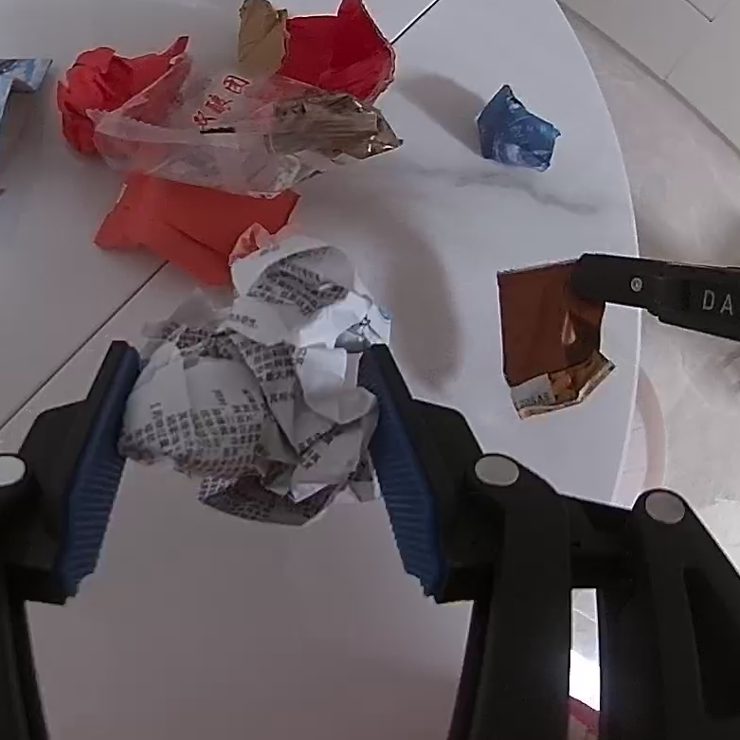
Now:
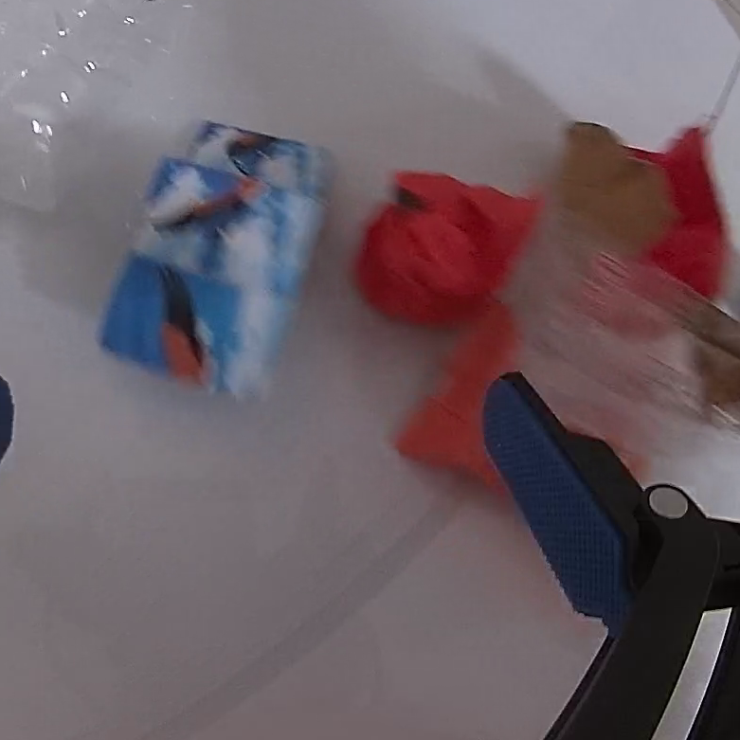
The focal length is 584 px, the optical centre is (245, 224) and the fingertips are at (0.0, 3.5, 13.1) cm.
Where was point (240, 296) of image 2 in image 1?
out of view
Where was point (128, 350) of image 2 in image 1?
out of view
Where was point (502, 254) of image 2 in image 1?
[139, 88]
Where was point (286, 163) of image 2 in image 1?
[16, 70]
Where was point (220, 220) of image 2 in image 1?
out of view
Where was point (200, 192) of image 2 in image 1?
out of view
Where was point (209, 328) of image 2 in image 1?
out of view
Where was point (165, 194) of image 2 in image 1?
out of view
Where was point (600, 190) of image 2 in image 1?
[256, 43]
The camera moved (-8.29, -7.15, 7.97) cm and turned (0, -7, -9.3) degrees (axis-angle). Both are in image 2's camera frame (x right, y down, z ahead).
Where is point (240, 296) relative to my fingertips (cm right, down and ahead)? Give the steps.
In image 1: out of view, so can't triangulate
Estimated depth ≈ 16.1 cm
Right of the camera = (x − centre x) × depth ÷ focal length = (240 − 245) × 16.1 ÷ 584 = -0.1 cm
Down from the camera = (y − centre y) × depth ÷ focal length = (296 − 224) × 16.1 ÷ 584 = 2.0 cm
Offset = (right, down, depth) − fingertips = (-0.1, 2.0, 16.1) − (0.0, 3.5, 13.1) = (-0.1, -1.5, 3.0) cm
Between the fingers? no
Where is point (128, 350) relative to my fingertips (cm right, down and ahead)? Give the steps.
In image 1: out of view, so can't triangulate
Estimated depth ≈ 15.9 cm
Right of the camera = (x − centre x) × depth ÷ focal length = (128 − 245) × 15.9 ÷ 584 = -3.2 cm
Down from the camera = (y − centre y) × depth ÷ focal length = (350 − 224) × 15.9 ÷ 584 = 3.4 cm
Offset = (right, down, depth) − fingertips = (-3.2, 3.4, 15.9) − (0.0, 3.5, 13.1) = (-3.2, -0.1, 2.8) cm
Between the fingers? no
